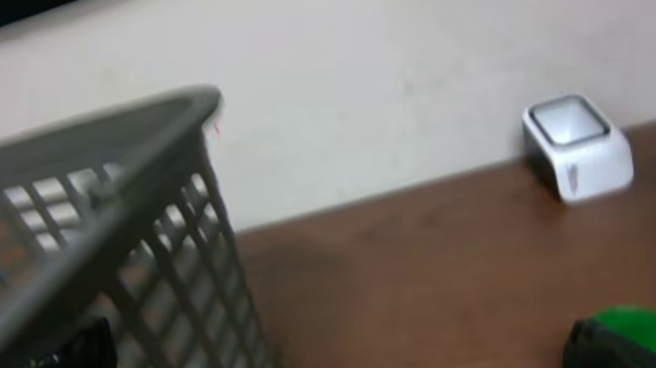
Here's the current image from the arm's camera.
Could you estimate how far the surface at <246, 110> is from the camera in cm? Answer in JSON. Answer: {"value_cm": 63.2}
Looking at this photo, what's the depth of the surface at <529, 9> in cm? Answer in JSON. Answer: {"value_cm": 56.7}
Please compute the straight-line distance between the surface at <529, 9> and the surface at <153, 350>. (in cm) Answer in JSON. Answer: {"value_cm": 57.1}
